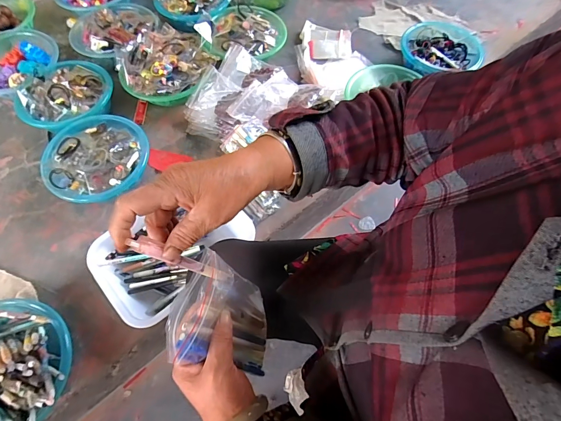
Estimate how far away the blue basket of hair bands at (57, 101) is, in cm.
82.7
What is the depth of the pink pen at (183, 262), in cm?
31.6
